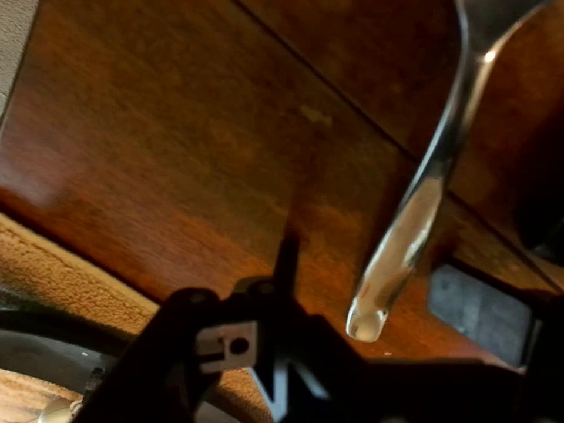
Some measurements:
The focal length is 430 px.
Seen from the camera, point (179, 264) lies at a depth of 19.3 cm.
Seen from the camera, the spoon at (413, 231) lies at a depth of 13.7 cm.
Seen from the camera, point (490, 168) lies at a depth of 12.1 cm.
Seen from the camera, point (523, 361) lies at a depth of 8.7 cm.
